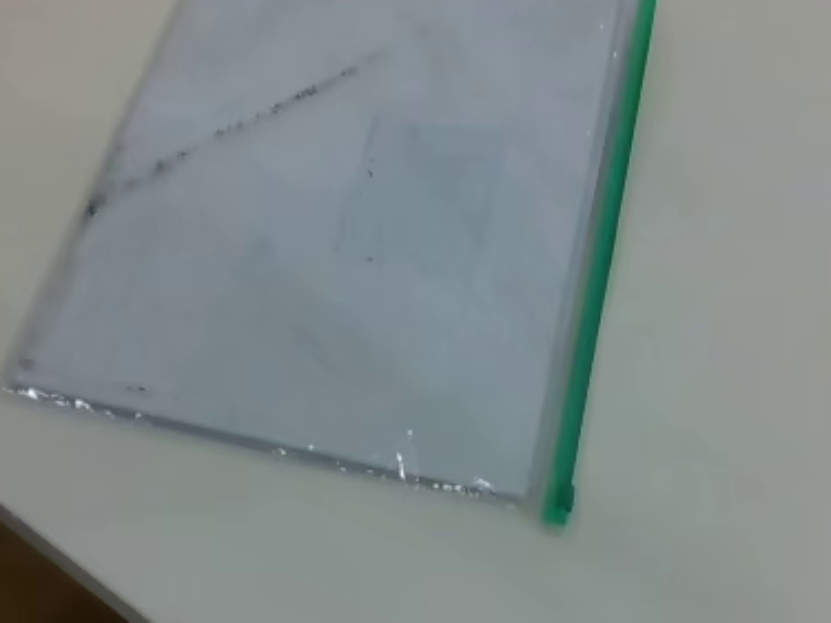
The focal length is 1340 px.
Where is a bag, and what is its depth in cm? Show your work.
Position in the image: (337, 198)
Edges: (118, 132), (613, 252)
Apparent size = √((613 − 118)² + (252 − 132)²) = 509 px
Actual size ≈ 23.5 cm
Depth = focal length × actual size ÷ apparent size = 1340 × 23.5 ÷ 509 = 61.9 cm
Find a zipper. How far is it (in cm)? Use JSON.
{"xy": [559, 508], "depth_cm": 54.3}
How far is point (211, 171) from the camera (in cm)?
62.0
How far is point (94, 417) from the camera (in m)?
0.547
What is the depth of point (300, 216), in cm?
61.1
